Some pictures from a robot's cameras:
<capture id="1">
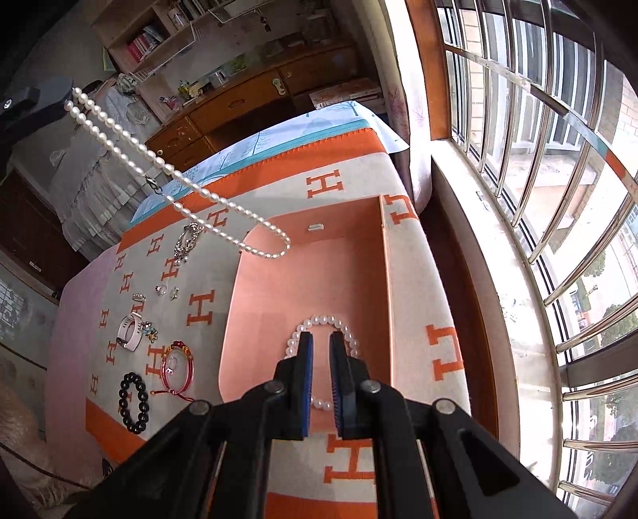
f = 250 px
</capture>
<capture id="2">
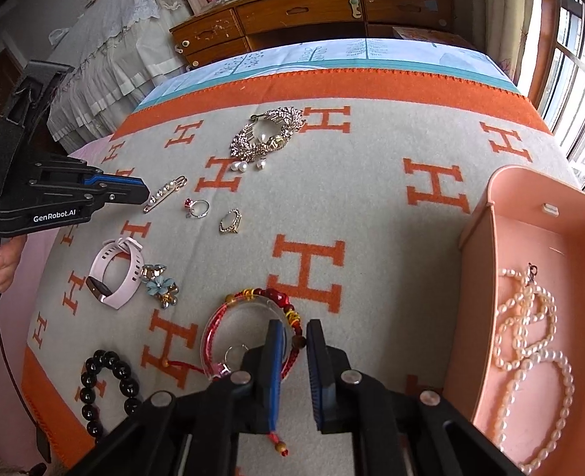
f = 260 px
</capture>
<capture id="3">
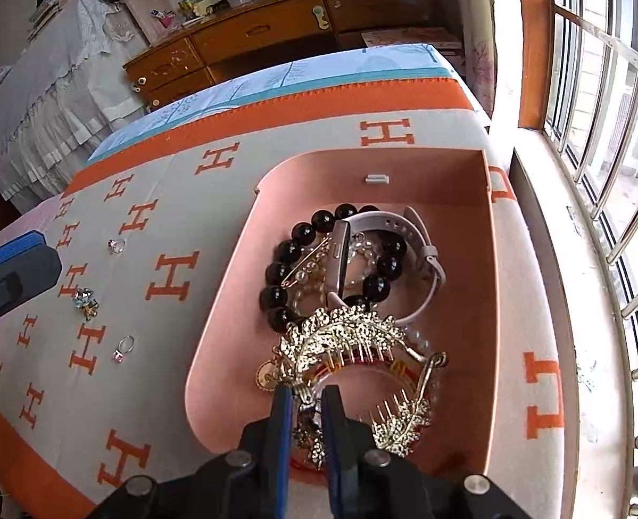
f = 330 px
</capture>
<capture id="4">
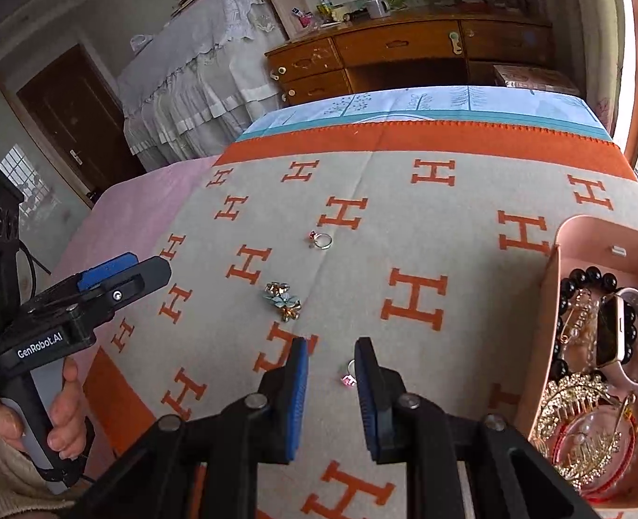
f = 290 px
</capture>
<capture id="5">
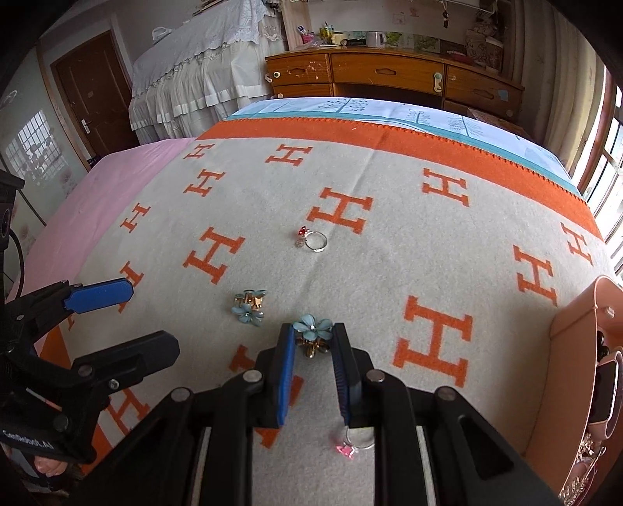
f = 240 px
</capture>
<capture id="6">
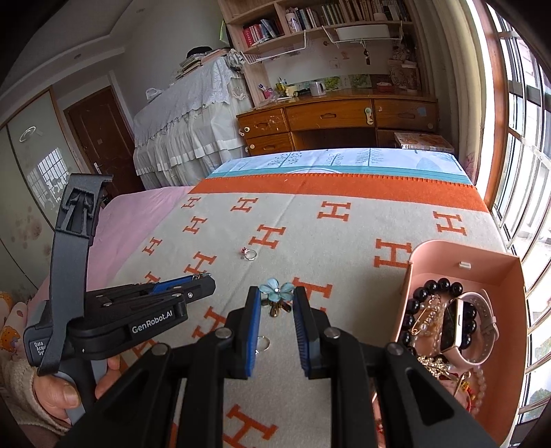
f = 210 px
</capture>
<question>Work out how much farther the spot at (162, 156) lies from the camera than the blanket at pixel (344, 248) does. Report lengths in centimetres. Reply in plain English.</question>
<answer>It's 135.5 cm deeper.</answer>
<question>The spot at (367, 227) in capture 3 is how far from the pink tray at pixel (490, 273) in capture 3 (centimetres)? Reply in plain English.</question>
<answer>~7.3 cm</answer>
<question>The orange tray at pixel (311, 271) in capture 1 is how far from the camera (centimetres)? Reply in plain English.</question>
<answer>I'd estimate 23.3 cm.</answer>
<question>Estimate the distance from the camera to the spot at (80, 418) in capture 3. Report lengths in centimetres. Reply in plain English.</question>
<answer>The spot at (80, 418) in capture 3 sits about 18.6 cm away.</answer>
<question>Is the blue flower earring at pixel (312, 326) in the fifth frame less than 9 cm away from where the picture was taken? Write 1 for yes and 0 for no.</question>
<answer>0</answer>
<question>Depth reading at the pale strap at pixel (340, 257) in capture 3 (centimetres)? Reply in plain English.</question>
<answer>Depth: 16.0 cm.</answer>
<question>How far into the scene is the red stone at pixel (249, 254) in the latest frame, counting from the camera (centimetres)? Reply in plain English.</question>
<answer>The camera is 28.4 cm from the red stone at pixel (249, 254) in the latest frame.</answer>
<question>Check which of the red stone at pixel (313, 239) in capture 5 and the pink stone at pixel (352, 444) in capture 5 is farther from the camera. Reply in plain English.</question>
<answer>The red stone, by depth.</answer>
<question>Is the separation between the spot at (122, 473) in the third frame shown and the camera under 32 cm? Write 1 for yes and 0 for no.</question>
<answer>1</answer>
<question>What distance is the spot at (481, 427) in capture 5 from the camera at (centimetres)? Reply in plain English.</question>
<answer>Close to 4.5 cm.</answer>
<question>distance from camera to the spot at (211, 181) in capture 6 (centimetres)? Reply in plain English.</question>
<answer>Its depth is about 54.0 cm.</answer>
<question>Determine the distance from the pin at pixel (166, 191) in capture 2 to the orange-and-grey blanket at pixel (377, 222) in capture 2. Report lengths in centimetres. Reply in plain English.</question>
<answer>It's about 19.3 cm.</answer>
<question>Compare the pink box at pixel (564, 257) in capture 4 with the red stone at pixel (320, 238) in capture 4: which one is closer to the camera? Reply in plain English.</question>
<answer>The pink box is in front.</answer>
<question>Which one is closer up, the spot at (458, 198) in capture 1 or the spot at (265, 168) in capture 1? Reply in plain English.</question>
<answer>The spot at (265, 168) in capture 1 sits closer.</answer>
